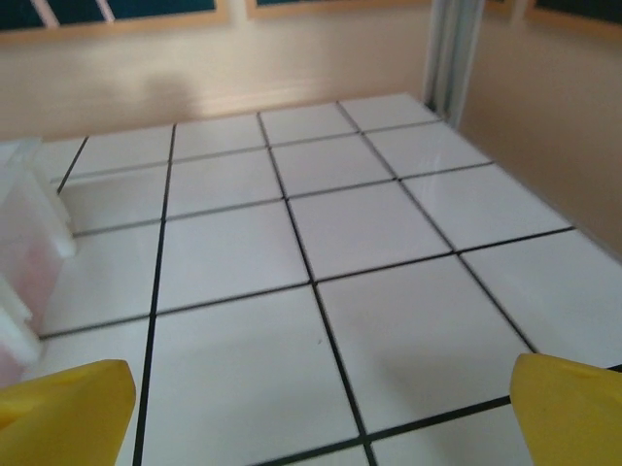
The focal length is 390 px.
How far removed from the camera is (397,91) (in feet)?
1.664

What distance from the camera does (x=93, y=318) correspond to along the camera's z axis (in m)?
0.232

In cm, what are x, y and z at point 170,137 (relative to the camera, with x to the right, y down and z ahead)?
(-15.7, -11.2, 43.0)

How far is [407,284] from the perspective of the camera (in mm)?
241

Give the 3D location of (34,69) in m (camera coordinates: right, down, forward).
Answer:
(-0.291, -0.177, 0.401)

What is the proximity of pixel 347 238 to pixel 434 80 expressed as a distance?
32.6 cm

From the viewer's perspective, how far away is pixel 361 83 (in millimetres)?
490

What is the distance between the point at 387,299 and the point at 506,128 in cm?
29.2

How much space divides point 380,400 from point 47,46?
46.0cm

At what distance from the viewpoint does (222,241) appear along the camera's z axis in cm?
28.4

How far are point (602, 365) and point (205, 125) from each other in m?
0.421

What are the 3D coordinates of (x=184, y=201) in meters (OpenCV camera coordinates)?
(-0.108, -0.030, 0.327)

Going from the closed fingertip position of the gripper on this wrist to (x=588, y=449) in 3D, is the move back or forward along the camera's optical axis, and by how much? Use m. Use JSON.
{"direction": "back", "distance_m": 0.025}

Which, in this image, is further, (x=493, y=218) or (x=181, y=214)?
(x=181, y=214)

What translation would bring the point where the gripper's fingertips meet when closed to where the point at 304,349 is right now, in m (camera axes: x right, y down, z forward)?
(-0.005, 0.027, 0.115)

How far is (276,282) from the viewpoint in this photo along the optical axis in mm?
248

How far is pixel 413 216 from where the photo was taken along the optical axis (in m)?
0.294

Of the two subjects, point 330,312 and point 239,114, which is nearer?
point 330,312

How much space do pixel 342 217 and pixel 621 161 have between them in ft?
0.727

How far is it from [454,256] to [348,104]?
0.288 meters

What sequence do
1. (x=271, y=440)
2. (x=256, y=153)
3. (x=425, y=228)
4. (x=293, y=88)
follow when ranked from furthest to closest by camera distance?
(x=293, y=88), (x=256, y=153), (x=425, y=228), (x=271, y=440)

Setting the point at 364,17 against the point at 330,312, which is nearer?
the point at 330,312

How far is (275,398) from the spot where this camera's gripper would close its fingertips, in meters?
0.107

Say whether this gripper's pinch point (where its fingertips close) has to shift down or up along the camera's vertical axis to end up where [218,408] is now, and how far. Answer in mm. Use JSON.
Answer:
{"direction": "down", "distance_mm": 49}

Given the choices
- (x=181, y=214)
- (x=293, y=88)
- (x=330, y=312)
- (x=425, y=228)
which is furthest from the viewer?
(x=293, y=88)

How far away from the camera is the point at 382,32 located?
0.459m

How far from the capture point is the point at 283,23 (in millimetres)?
429
